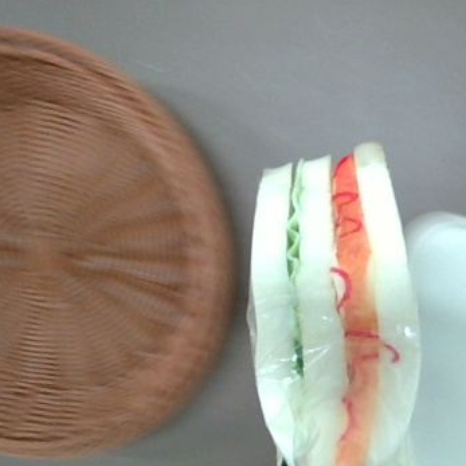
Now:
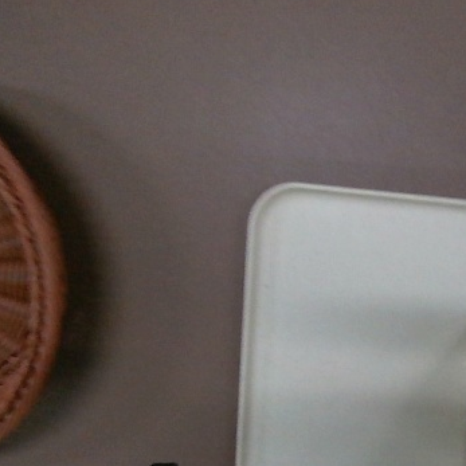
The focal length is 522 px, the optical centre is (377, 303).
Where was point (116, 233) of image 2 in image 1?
hidden
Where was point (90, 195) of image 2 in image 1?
[249, 204]
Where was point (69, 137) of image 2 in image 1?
[237, 146]
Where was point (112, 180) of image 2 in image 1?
hidden
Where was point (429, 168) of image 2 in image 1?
out of view
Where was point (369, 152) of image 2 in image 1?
out of view
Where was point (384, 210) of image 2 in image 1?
out of view
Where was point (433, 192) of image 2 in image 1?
out of view
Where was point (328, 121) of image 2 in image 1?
out of view
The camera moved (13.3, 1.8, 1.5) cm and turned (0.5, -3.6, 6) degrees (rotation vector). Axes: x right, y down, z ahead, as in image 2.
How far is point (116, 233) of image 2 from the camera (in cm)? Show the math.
In image 1: hidden, so can't triangulate
Depth ≈ 38.5 cm
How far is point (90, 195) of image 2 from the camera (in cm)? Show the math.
In image 1: (249, 204)
Lens distortion: small
Without the rotation = (249, 204) rotated by (-0.5, 3.6, -6) degrees = (274, 222)
Disparity in x = 274 − 90 = 184 px
Pixels from centre = 274 − 377 = -103 px
Depth = (focal length × move right − pixels from centre × move ahead) ÷ disparity = (522 × 13.3 − (-103) × 1.5) ÷ 184 = (6942.6 − (-154.5)) ÷ 184 = 7097.1 ÷ 184 = 38.6 cm
